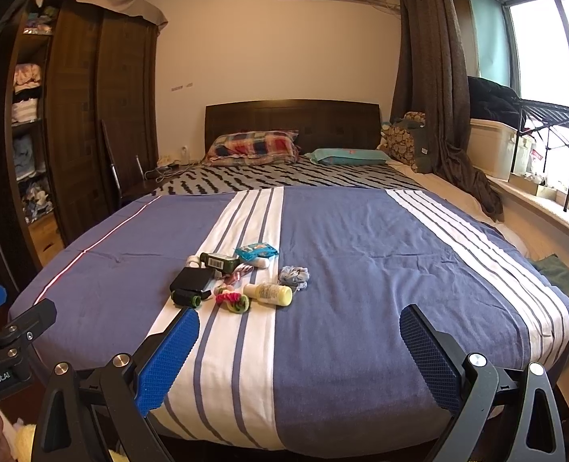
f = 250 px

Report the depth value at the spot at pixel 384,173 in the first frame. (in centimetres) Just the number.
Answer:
138
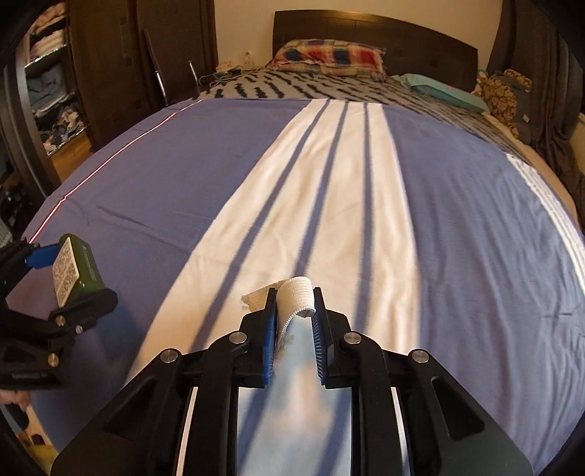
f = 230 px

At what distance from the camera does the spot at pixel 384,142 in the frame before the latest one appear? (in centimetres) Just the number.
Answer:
185
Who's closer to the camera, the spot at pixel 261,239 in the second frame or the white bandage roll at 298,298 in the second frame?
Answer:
white bandage roll at 298,298 in the second frame
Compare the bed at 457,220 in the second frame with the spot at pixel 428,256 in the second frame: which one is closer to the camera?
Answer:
spot at pixel 428,256 in the second frame
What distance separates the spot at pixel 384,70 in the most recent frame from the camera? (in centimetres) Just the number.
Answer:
88
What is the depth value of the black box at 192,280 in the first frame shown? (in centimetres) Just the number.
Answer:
43
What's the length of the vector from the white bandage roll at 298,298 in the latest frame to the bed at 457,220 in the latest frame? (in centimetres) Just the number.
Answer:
23
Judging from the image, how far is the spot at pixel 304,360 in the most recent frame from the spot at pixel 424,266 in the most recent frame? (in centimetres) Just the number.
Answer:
13
